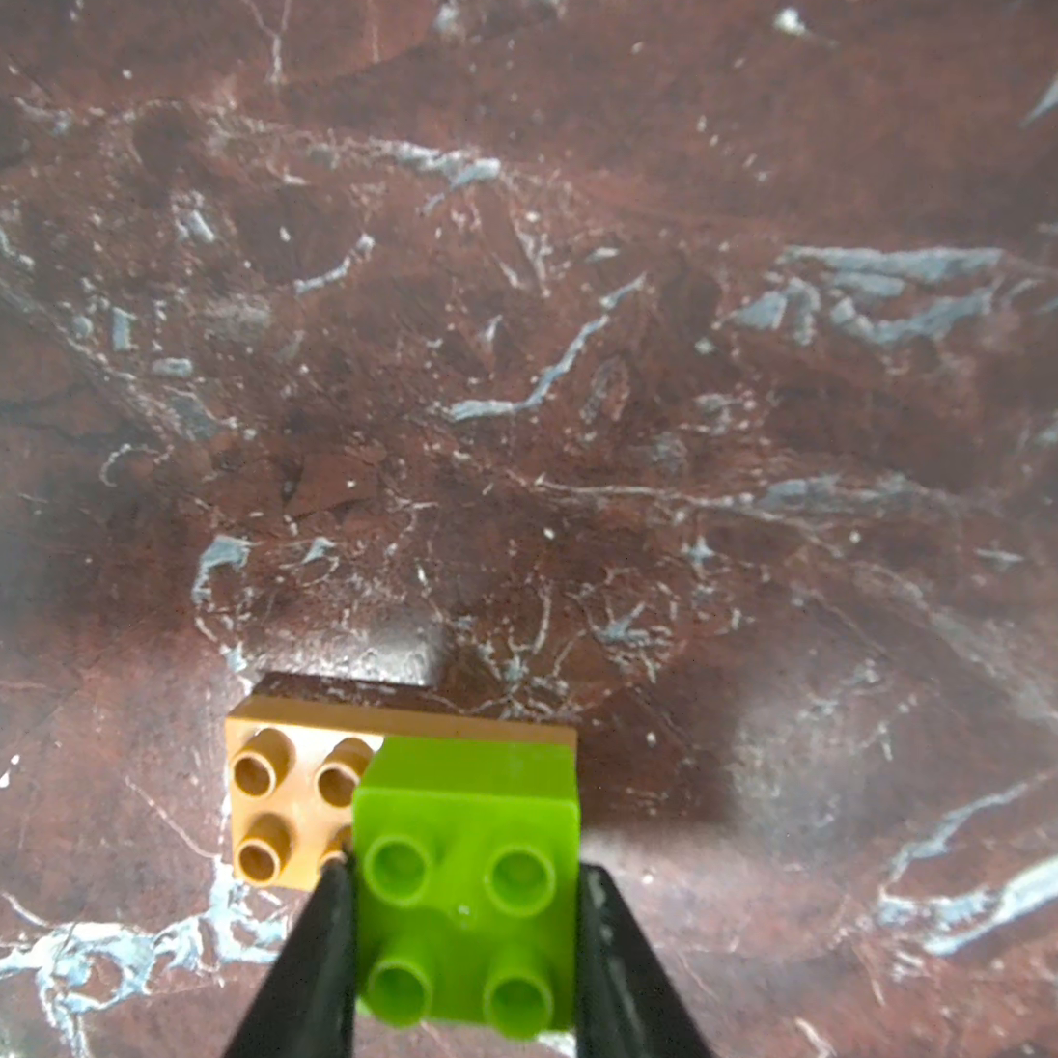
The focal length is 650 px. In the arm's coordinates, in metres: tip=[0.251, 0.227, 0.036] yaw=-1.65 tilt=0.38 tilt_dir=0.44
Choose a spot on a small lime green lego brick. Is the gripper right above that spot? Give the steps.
Small lime green lego brick: at (467, 811)
Where the gripper would land: (465, 896)
Gap right in the image ≈ 0.002 m
Gap up in the image ≈ 0.015 m
Image right, in the arm's axes = (cos(yaw), sin(yaw)) = (cos(-1.65), sin(-1.65)) = (-0.079, -0.997)
Image up, in the arm's axes = (-sin(yaw), cos(yaw)) = (0.997, -0.079)
Move = gap right · image right + gap up · image up = 0.002 · (-0.079, -0.997) + 0.015 · (0.997, -0.079) = (0.015, -0.003) m
New position = tip + move = (0.251, 0.227) + (0.015, -0.003) = (0.266, 0.224) m
Distance to move = √(0.015² + (-0.003)²) = 0.015 m
Lined up (within 0.02 m)? 0.015 < 0.02, so yes
